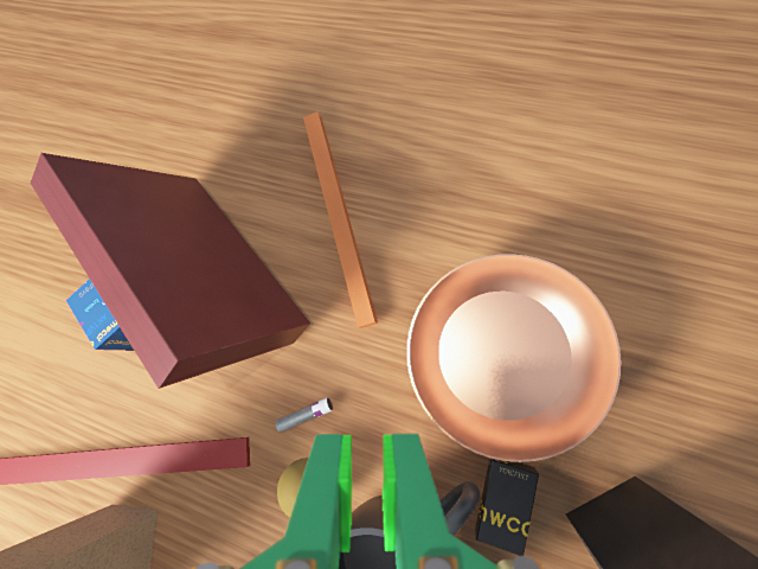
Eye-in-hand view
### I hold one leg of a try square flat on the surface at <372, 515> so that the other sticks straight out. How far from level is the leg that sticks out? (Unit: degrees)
2

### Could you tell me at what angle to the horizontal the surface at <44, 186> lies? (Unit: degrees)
22

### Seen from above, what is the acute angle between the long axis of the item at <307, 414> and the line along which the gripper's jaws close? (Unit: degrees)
23

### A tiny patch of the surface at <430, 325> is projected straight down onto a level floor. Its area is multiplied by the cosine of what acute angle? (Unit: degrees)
50

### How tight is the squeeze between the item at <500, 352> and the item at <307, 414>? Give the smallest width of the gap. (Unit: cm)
7

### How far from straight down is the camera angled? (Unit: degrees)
15

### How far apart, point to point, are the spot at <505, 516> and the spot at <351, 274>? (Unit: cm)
19

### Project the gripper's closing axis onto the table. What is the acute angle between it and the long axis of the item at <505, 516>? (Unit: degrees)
75

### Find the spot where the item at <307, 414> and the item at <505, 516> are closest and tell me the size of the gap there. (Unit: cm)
12

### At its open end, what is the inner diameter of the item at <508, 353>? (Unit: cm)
13

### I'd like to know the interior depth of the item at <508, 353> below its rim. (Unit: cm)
3

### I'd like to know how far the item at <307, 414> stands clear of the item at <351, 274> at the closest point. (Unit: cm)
6

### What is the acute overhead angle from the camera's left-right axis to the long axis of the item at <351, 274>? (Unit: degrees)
74

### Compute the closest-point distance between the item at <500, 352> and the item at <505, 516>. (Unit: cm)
1

